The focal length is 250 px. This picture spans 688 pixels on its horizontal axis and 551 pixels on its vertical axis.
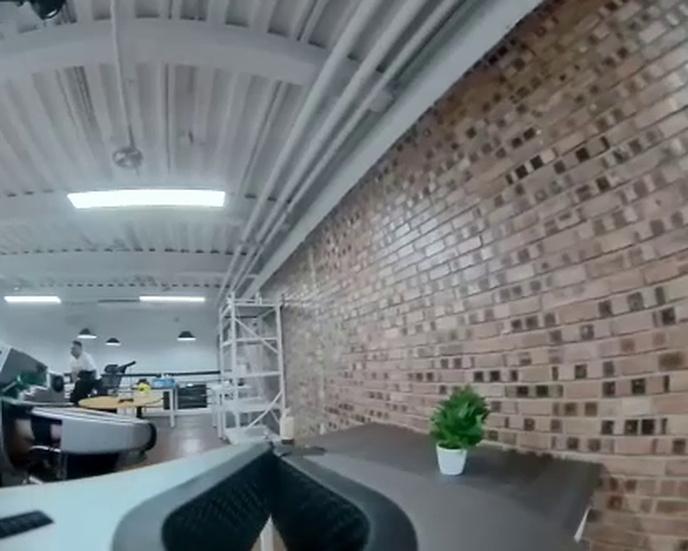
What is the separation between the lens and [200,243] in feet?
10.99

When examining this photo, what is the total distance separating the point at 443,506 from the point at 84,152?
3.07m

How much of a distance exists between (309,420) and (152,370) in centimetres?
342.6

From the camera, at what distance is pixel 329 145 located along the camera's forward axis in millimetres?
1667

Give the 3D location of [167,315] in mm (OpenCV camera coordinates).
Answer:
(-3262, 675, 3891)

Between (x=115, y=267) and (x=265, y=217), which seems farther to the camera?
(x=115, y=267)

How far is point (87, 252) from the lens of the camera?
8.502 feet

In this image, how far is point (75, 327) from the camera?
2.83 metres

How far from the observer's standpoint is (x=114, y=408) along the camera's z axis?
1.63m

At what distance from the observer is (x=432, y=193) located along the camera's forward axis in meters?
1.29

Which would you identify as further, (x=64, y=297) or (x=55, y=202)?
(x=64, y=297)

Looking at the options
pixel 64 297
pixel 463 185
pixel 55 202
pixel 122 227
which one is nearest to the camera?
pixel 463 185

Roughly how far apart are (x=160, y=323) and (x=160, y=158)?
10.943 feet

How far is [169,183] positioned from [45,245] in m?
2.58

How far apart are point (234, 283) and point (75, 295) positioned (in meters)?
3.12

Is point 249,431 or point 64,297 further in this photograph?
point 64,297

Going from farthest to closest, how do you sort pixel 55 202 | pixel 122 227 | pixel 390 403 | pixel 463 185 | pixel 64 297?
1. pixel 64 297
2. pixel 122 227
3. pixel 55 202
4. pixel 390 403
5. pixel 463 185

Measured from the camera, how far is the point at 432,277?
126.5 centimetres

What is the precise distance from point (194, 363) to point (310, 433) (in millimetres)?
3125

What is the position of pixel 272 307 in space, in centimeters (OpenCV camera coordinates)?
(-86.2, 37.7, 297.0)

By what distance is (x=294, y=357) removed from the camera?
2555mm

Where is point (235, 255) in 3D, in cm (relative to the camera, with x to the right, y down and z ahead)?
(-134.3, -28.5, 299.6)

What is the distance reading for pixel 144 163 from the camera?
175.5 cm
